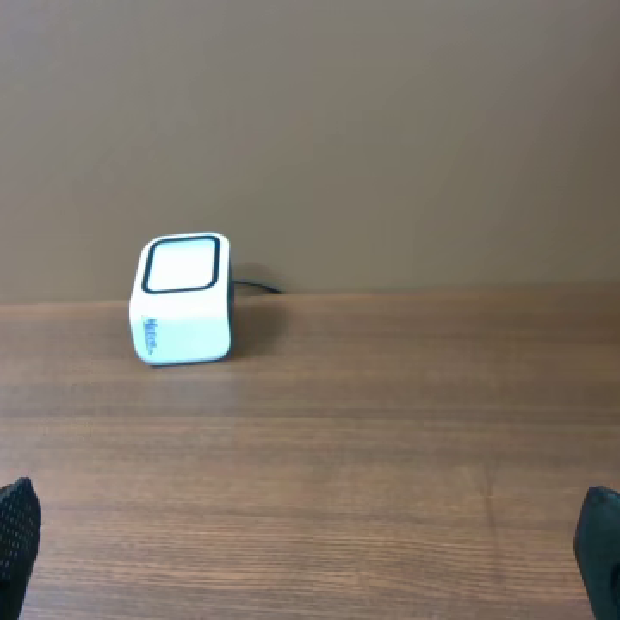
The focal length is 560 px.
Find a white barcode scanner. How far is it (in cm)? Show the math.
Position in the image: (181, 298)
Opposite edges: (130, 298), (231, 298)
Size in pixels = 231 - 130 = 101 px
Actual size ≈ 9.4 cm
Distance = focal length × actual size / size in pixels = 560 × 9.4 / 101 = 52.1 cm
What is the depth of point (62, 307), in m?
0.663
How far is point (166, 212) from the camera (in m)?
0.617
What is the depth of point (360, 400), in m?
0.445
